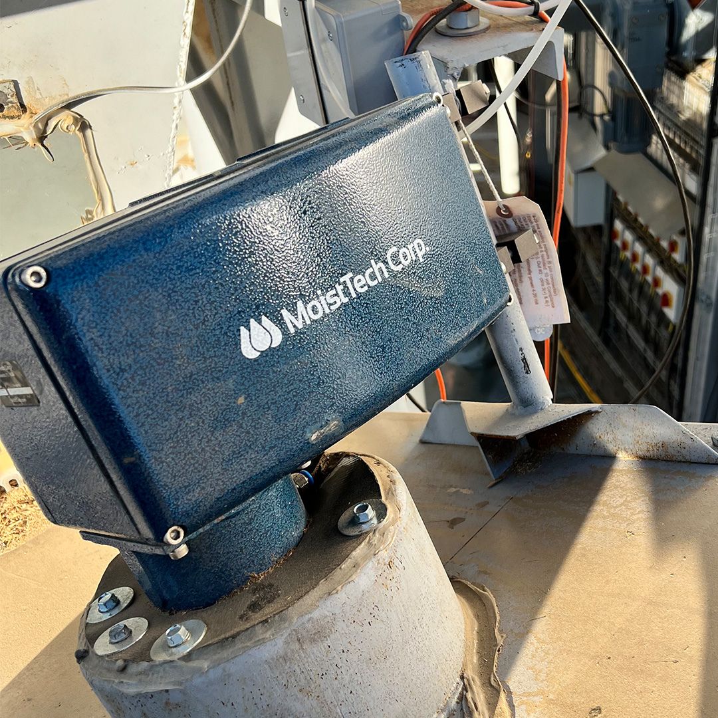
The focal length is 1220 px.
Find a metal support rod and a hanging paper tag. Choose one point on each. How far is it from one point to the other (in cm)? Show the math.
Metal support rod: pixel (519, 358), depth ≈ 138.3 cm
Hanging paper tag: pixel (536, 268), depth ≈ 136.9 cm
Offset in the image plane ≈ 10.2 cm
Depth offset = 138.3 - 136.9 = 1.4 cm
Straight-line distance = √(offset in the image plane² + depth offset²) = √(10.2² + 1.4²) = 10.3 cm
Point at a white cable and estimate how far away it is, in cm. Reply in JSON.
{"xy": [480, 163], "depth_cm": 133.1}
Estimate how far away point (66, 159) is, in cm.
155.6
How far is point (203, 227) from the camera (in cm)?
98.1
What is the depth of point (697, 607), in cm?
122.3
